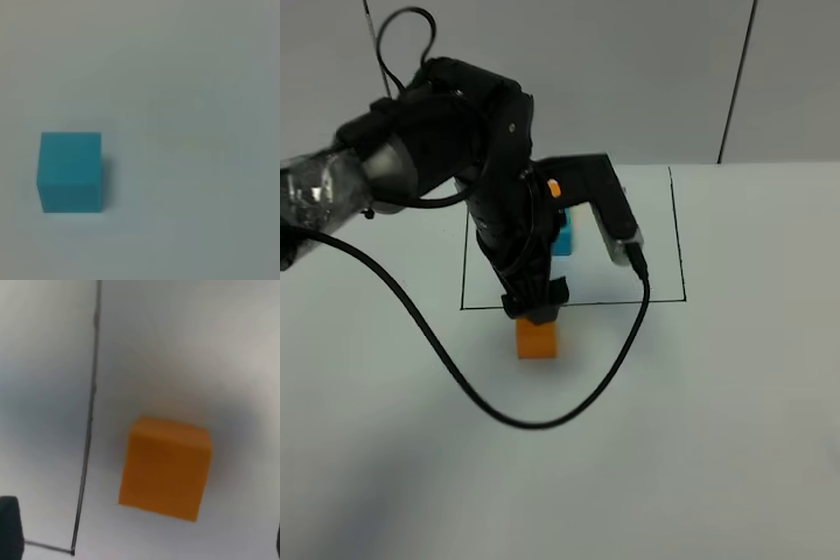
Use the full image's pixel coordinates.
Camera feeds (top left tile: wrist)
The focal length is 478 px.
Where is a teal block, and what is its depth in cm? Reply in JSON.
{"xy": [70, 171], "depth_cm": 32.8}
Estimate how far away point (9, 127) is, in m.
0.404
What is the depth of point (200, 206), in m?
0.361
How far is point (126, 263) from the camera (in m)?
0.333
